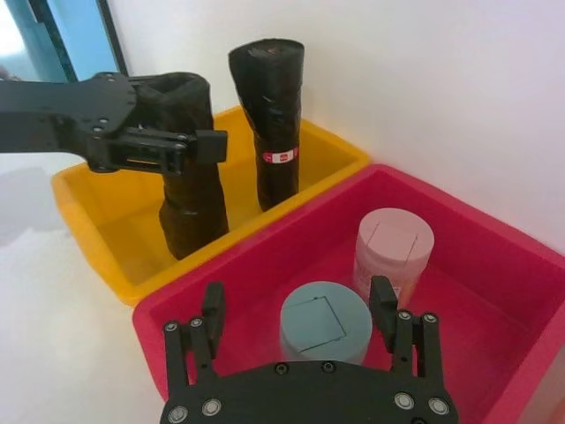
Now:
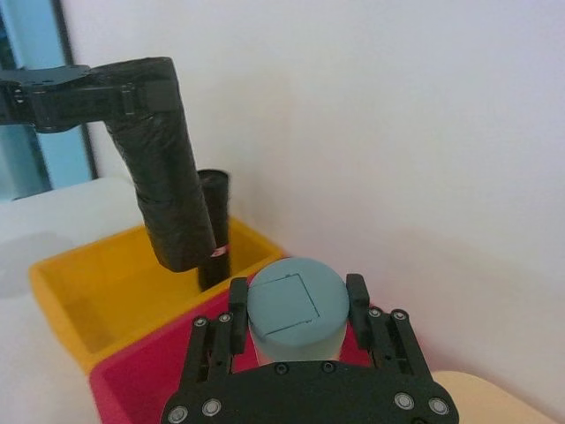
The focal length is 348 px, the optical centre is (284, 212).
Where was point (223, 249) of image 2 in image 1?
[292, 154]
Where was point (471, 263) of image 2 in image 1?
out of view
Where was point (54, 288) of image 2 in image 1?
[86, 203]
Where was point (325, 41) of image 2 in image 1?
out of view
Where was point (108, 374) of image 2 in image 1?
[153, 310]
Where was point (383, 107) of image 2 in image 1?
out of view
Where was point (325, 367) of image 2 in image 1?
on the gripper
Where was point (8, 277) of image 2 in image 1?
[39, 191]
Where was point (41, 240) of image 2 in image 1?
hidden
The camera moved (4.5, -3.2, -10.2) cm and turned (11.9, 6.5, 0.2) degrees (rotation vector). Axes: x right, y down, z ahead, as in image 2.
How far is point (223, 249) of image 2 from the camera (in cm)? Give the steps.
In image 1: (292, 154)
Lens distortion: small
Corrected for the turn = (292, 154) rotated by (-11.9, -6.5, -0.2) degrees = (252, 227)
Shift in x = 252 - 223 = 29 px
Pixels from centre = 252 - 284 = -32 px
Depth = (focal length * move right - pixels from centre * move ahead) / shift = (348 * 4.5 - (-32) * (-10.2)) / 29 = (1566 - 326.4) / 29 = 1239.6 / 29 = 42.7 cm
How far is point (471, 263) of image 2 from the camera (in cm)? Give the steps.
In image 1: out of view, so can't triangulate
Depth by eye ≈ 28.4 cm
